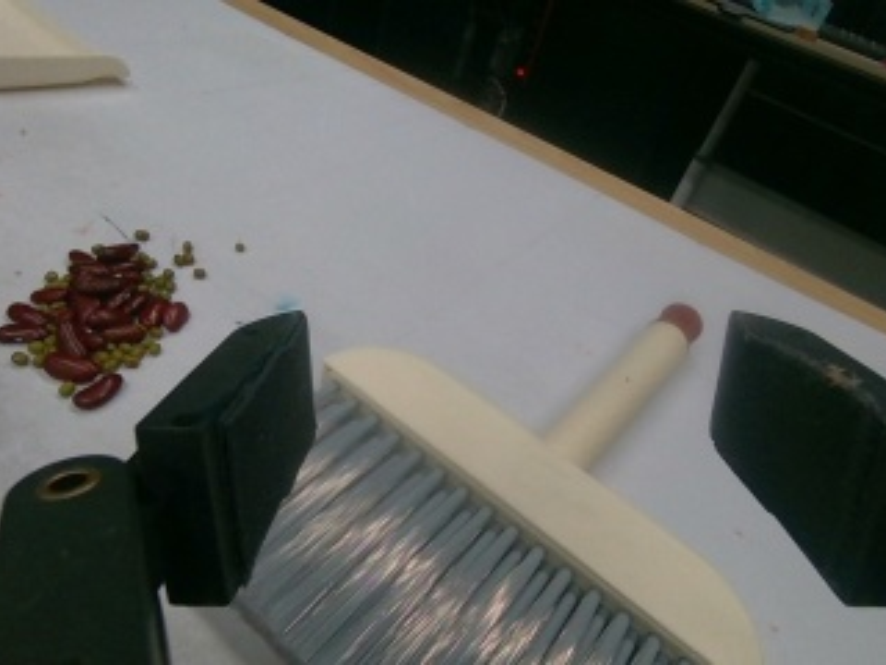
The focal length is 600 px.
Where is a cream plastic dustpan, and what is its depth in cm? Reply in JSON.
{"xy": [12, 59], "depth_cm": 32.4}
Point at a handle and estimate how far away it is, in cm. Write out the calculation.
Pixel: (604, 411)
Edges: (611, 368), (646, 401)
Size in pixels = sqrt((646 - 611)**2 + (401 - 368)**2) = 48 px
Real size ~ 2.1 cm
Distance from the camera = focal length * real size / size in pixels = 600 * 2.1 / 48 = 26.2 cm
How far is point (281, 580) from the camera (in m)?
0.166
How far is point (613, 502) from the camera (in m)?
0.205
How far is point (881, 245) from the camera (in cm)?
145.8
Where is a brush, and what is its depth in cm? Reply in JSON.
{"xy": [452, 552], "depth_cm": 18.6}
